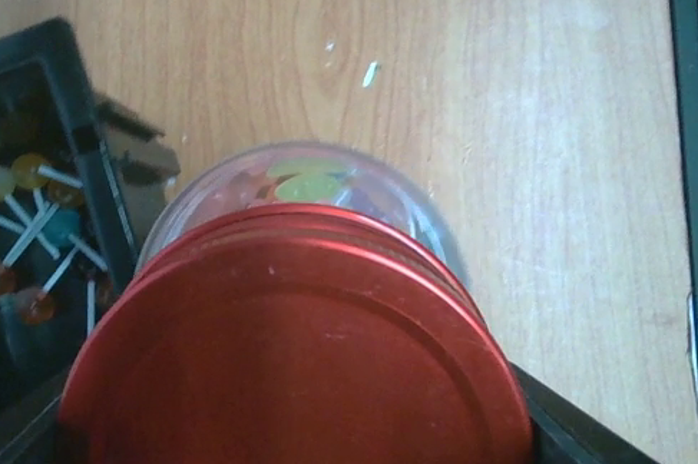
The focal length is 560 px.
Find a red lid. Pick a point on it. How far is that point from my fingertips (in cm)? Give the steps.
Where the fingertips would meet: pixel (295, 396), depth ≈ 9.5 cm
Red lid: pixel (283, 381), depth ≈ 7.0 cm
Ahead = object depth - fingertip depth = 7.0 - 9.5 = -2.5 cm
Right of the fingertips ≈ -0.2 cm
Down from the fingertips ≈ -1.1 cm
Total distance = √(ahead² + right² + down²) = √((-2.5)² + (-0.2)² + (-1.1)²) = 2.7 cm
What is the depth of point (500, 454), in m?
0.069
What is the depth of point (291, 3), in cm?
22.5
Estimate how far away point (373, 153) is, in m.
0.220
